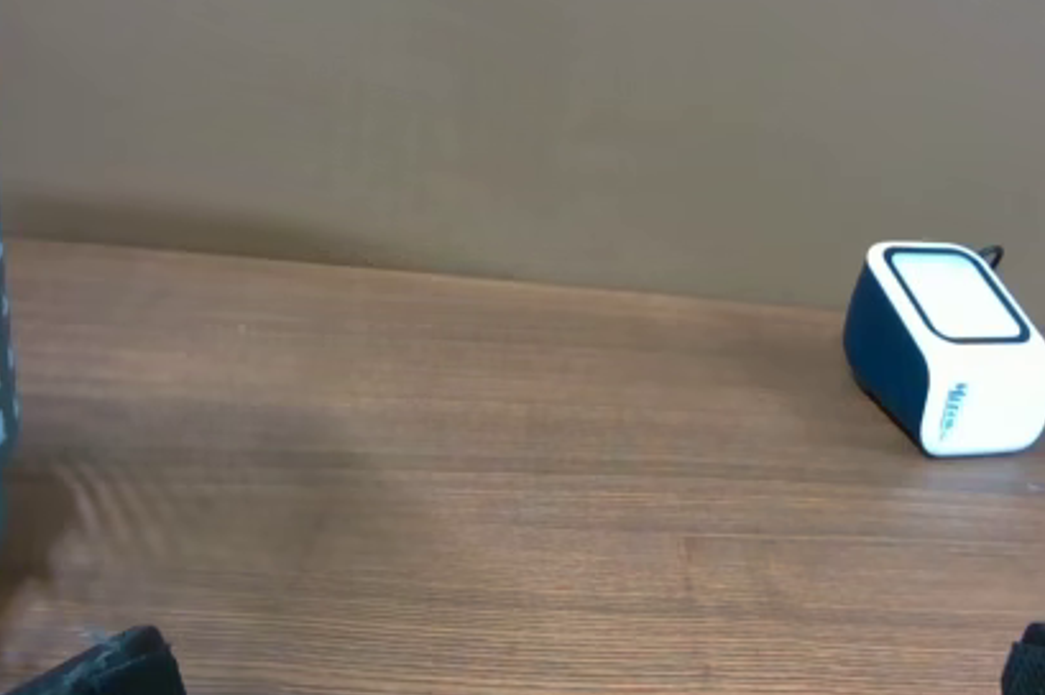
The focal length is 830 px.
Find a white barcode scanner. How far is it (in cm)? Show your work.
Location: (949, 358)
Edges: (866, 263), (1031, 440)
Span in the image = √((1031 − 866)² + (440 − 263)²) = 242 px
Real span ≈ 14.2 cm
Depth = focal length × real span ÷ span in the image = 830 × 14.2 ÷ 242 = 48.7 cm
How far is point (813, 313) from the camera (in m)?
0.641
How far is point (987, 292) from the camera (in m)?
0.504
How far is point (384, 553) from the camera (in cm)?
35.7
